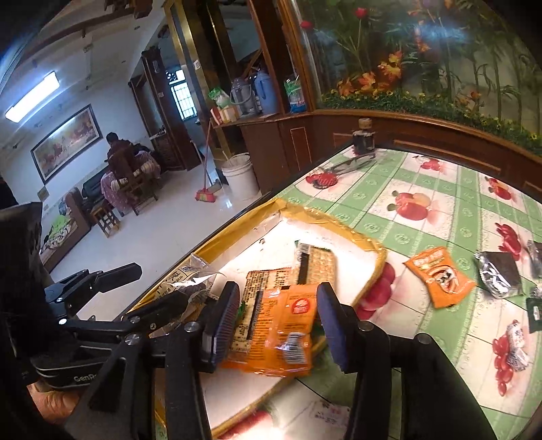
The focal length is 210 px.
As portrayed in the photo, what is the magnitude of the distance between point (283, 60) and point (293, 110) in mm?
413

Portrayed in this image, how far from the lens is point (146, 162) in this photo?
8.414 feet

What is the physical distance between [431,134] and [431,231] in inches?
36.85

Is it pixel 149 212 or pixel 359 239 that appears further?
pixel 149 212

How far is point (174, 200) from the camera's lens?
2.50 m

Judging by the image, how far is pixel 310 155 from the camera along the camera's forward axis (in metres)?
1.41

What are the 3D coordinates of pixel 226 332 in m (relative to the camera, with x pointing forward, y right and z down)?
(0.080, -0.021, 0.042)

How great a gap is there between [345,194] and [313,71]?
119.1 centimetres

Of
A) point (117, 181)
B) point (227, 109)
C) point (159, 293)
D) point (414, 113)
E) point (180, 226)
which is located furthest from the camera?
point (117, 181)

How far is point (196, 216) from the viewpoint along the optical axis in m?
2.01

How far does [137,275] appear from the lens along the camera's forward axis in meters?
0.18

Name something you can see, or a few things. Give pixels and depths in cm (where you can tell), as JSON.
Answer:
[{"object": "counter", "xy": [440, 210], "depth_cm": 26.7}, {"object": "orange packet", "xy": [283, 330], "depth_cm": 15.7}, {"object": "tray", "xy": [373, 267]}]

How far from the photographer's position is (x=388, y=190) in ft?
1.12

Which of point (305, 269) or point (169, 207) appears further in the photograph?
point (169, 207)

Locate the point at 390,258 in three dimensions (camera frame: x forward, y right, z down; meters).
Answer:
(0.234, 0.144, 0.032)

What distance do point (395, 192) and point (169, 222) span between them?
87.10 inches

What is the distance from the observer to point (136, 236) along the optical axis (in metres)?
2.08

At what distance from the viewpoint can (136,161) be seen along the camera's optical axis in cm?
236.4
